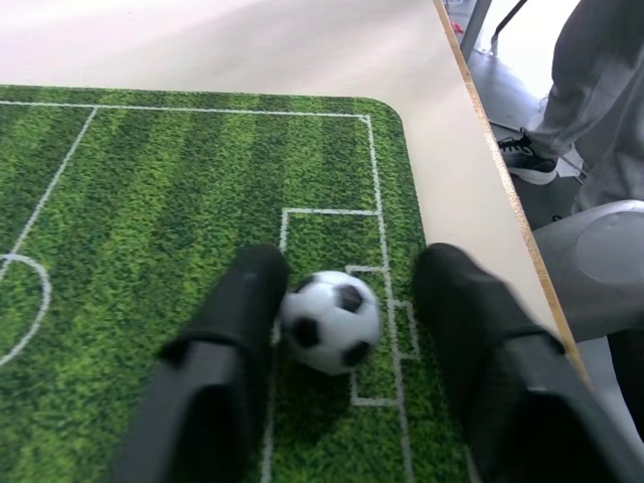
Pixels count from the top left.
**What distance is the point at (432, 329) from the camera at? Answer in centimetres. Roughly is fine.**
10 cm

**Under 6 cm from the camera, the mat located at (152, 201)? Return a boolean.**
False

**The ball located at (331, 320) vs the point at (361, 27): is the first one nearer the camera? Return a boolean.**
True

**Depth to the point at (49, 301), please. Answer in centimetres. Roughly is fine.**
11 cm

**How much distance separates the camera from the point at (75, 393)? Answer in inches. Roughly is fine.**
4 in

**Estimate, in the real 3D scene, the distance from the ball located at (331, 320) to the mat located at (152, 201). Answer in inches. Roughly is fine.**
3 in

